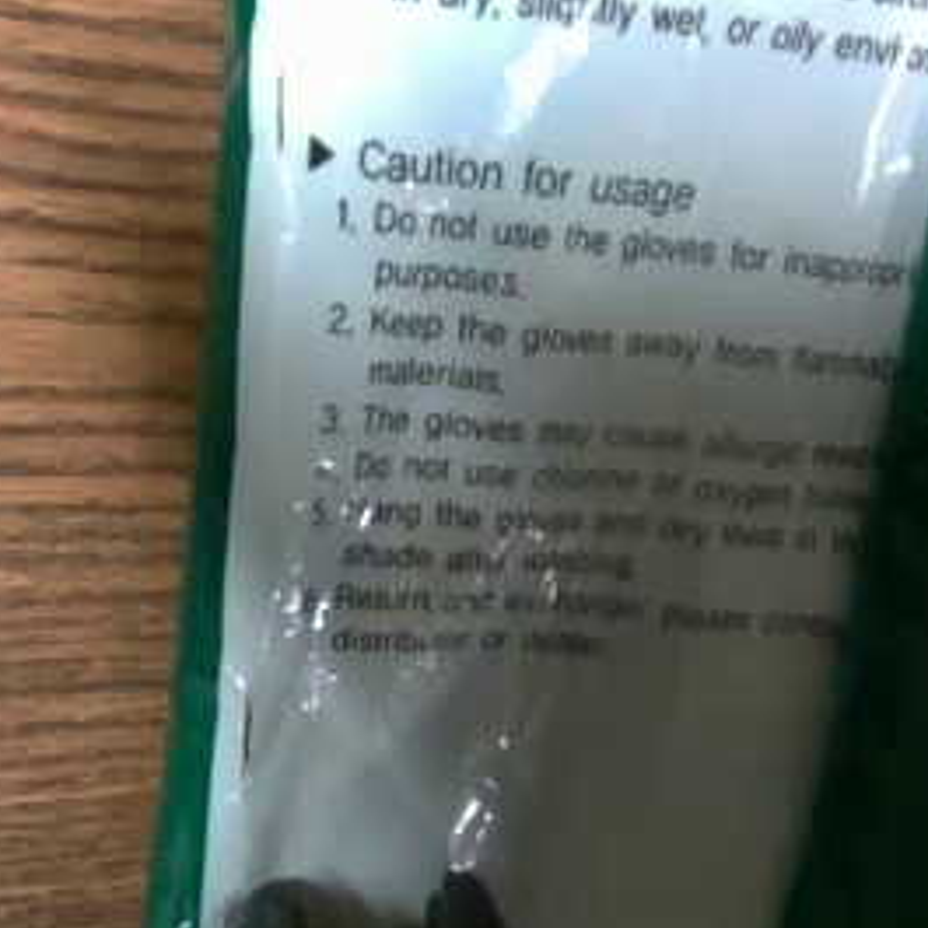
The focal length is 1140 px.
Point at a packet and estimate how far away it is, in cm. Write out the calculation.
Position in the image: (586, 120)
Edge pixels: (202, 483), (855, 542)
Size in the image = √((855 - 202)² + (542 - 483)²) = 656 px
True size ≈ 5.4 cm
Distance from the camera = focal length × true size / size in the image = 1140 × 5.4 / 656 = 9.4 cm
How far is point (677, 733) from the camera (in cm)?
9.7
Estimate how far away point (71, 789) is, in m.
0.09
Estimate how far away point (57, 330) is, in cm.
8.5
